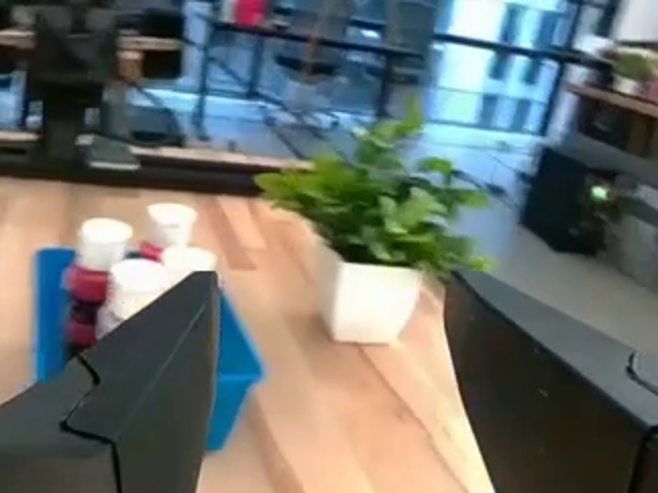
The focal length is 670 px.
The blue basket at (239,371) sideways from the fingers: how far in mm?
36mm to the left.
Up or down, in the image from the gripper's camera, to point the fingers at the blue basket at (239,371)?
Down.
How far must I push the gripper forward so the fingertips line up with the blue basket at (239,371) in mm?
~209mm.
